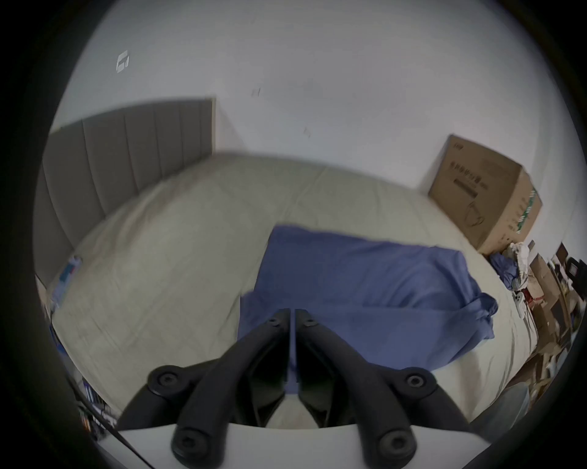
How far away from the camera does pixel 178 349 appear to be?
17.0 cm

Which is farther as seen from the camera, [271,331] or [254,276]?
[254,276]

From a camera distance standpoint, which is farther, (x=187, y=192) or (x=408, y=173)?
(x=408, y=173)

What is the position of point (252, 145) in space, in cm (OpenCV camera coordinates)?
(-26.3, -56.6, 97.5)

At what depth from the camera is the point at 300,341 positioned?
0.078 metres

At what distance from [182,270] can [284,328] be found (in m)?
0.281

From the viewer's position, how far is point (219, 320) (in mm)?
222

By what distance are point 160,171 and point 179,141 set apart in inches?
6.97

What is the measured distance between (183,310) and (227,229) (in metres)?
0.213

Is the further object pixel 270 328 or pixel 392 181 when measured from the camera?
pixel 392 181

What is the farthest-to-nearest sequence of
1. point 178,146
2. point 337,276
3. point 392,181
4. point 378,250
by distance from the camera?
point 392,181 → point 178,146 → point 378,250 → point 337,276

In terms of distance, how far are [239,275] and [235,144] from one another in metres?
0.986

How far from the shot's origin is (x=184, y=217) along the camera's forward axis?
0.397m

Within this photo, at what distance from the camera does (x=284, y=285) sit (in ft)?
0.955

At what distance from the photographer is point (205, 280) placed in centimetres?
27.1

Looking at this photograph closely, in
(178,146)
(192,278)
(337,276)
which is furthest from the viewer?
(178,146)

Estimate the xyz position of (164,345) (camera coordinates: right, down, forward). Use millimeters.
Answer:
(-185, 157, 167)

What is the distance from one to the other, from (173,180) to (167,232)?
362mm

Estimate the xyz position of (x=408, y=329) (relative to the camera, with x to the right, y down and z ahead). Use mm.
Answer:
(203, 167, 234)

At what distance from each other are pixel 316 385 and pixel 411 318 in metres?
0.285

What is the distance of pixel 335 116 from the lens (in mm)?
821

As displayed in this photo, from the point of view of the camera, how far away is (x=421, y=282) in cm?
32.3

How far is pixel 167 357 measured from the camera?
0.155 m
